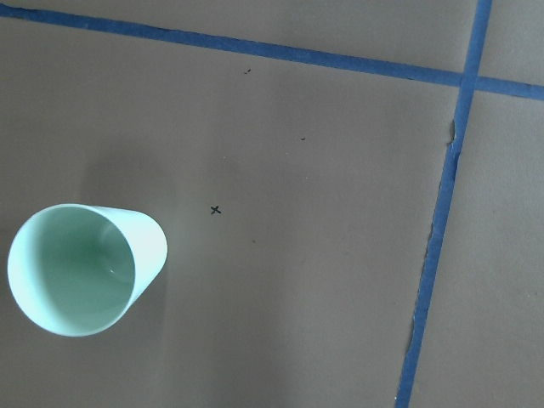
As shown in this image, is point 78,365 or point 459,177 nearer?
point 459,177

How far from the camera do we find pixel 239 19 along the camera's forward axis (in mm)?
289

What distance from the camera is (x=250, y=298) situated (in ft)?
0.986

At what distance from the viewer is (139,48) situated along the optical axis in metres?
0.296

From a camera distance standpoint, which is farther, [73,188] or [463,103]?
[73,188]

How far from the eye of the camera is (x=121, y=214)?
0.806 feet

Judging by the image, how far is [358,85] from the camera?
0.939 feet

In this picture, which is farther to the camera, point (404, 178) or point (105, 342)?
point (105, 342)

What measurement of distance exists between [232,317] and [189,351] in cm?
4.4

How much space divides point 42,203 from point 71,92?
0.294ft

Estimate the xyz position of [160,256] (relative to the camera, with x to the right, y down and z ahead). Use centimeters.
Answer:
(-8.0, 3.8, 28.0)

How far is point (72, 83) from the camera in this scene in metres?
0.300

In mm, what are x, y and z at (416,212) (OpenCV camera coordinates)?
(105, 7, 289)

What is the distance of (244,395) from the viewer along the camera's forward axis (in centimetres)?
30.5

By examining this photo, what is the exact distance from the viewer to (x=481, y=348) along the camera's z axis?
291 millimetres

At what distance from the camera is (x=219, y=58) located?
29.2 cm

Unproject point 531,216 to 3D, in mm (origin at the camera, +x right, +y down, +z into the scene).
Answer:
(187, 10, 283)

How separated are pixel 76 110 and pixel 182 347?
0.656ft

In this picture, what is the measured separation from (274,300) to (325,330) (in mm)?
44

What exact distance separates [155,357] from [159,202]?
12.2 cm

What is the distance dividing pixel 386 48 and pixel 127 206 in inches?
8.90
